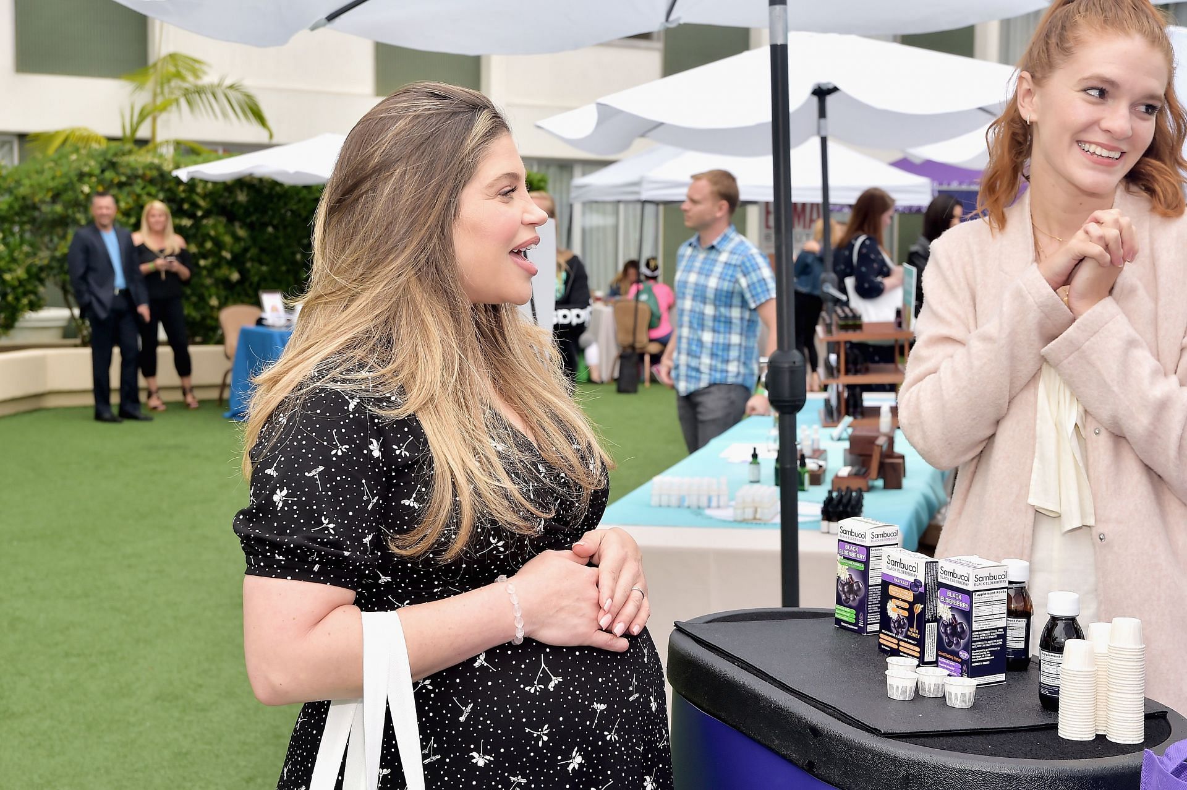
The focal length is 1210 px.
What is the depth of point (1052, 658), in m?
1.44
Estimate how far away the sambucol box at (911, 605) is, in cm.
158.8
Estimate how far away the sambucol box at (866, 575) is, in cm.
169.8
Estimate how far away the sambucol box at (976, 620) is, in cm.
149.6
